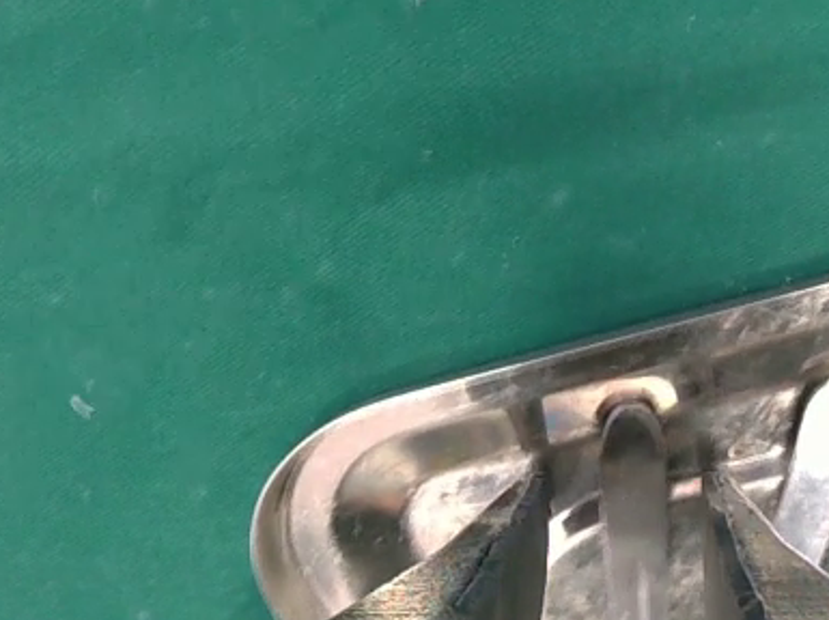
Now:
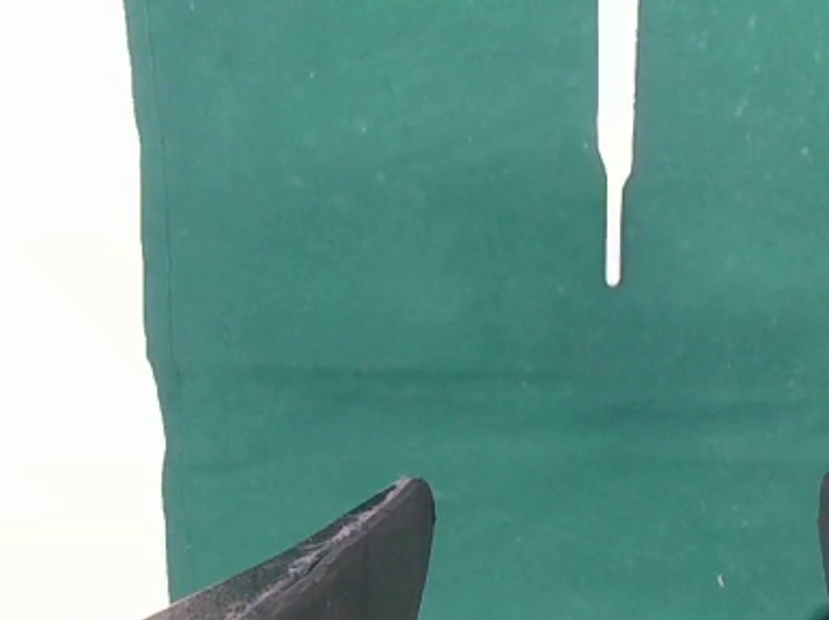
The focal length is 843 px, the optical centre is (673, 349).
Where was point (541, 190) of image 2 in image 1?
out of view
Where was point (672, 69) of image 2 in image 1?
out of view
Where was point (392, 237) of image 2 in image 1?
out of view
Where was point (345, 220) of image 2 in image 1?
out of view
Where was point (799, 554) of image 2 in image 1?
[198, 341]
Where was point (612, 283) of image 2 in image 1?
out of view
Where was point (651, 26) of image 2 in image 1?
out of view
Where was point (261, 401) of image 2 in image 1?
out of view
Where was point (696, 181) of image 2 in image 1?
out of view
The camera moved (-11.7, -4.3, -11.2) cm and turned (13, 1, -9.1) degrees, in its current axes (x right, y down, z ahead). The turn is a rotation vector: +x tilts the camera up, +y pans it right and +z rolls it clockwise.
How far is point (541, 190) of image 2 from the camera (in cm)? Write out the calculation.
In image 1: out of view, so can't triangulate
Depth ≈ 22.1 cm
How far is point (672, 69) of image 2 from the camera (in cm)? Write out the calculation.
In image 1: out of view, so can't triangulate
Depth ≈ 21.4 cm
